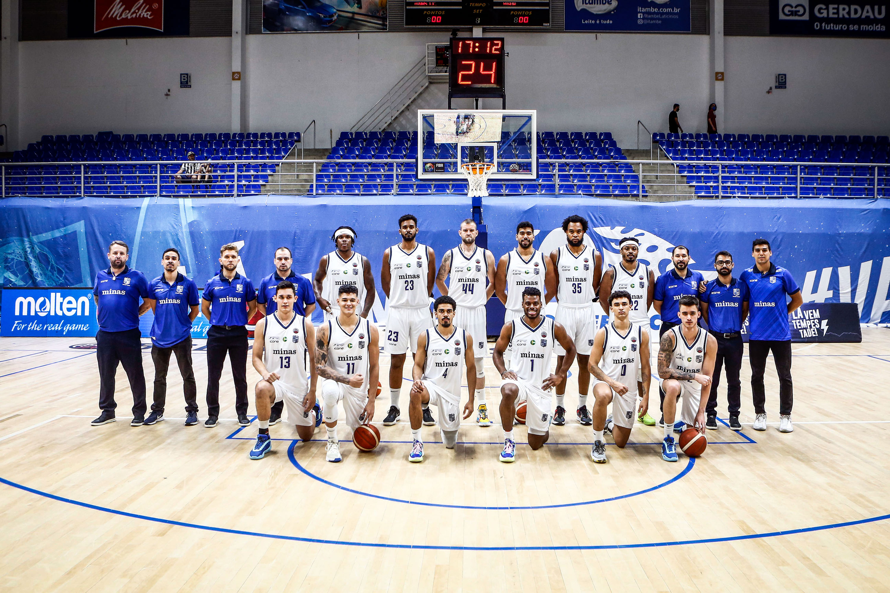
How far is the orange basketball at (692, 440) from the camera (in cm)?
575.8
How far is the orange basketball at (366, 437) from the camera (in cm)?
582.4
